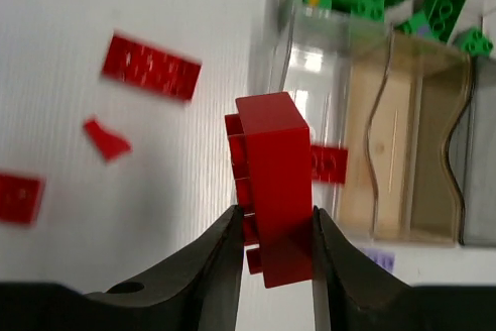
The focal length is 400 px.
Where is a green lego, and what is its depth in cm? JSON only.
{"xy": [442, 5], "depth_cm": 36.3}
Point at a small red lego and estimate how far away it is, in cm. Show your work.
Position in the image: (9, 198)
Endpoints: (4, 221), (11, 175)
Span in the image = sqrt((11 - 4)^2 + (221 - 175)^2) = 47 px
Real span: about 2.9 cm
Depth = focal length * real span / span in the image = 400 * 2.9 / 47 = 24.7 cm
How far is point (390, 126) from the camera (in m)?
0.373
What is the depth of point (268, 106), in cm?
13.5
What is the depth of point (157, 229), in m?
0.299
